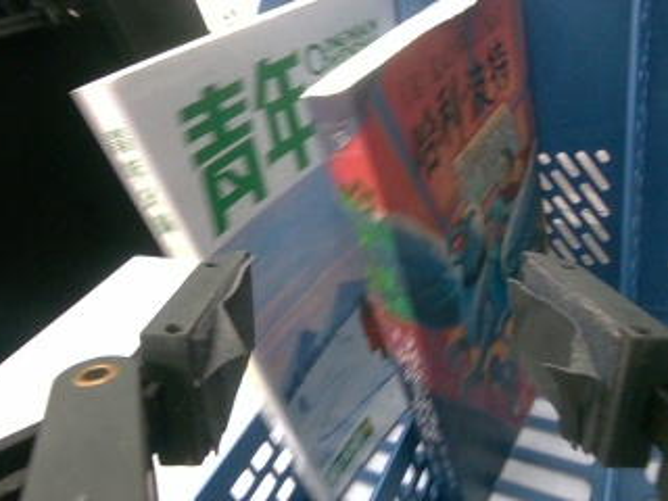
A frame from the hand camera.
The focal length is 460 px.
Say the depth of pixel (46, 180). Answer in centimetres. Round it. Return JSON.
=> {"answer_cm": 132}
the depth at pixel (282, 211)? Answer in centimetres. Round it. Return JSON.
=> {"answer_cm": 22}
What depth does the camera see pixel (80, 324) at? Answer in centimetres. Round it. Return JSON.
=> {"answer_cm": 58}
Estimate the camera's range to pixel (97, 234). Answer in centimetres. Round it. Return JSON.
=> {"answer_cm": 145}
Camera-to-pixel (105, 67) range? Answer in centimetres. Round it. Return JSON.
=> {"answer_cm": 143}
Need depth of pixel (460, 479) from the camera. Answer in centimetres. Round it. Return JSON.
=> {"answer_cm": 22}
